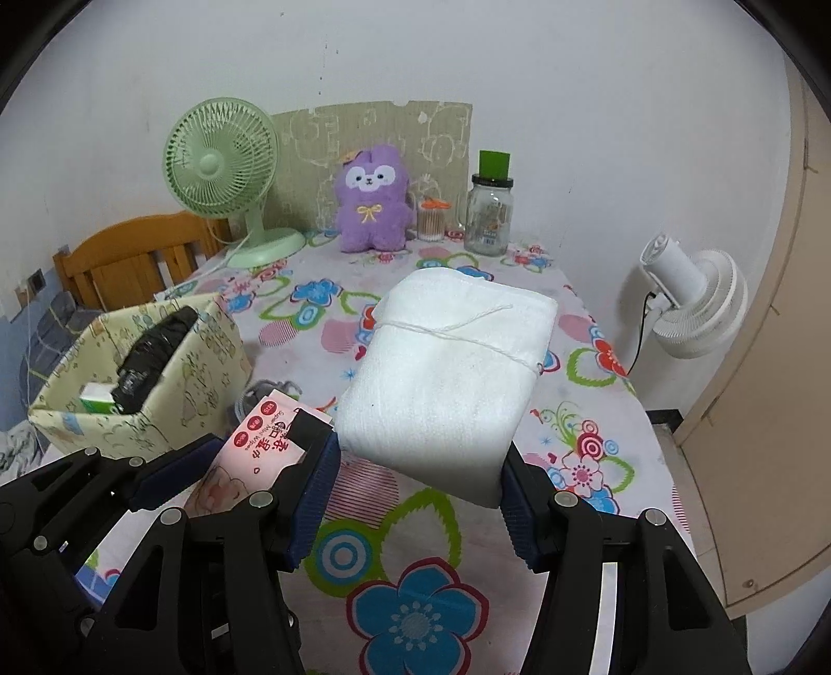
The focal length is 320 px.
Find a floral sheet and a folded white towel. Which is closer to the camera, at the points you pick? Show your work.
Floral sheet: at (415, 586), depth ≈ 16.2 cm
Folded white towel: at (447, 374), depth ≈ 11.2 cm
Depths: 11.2 < 16.2
Answer: folded white towel
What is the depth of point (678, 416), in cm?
101.6
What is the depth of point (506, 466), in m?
0.094
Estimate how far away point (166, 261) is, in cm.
66.0
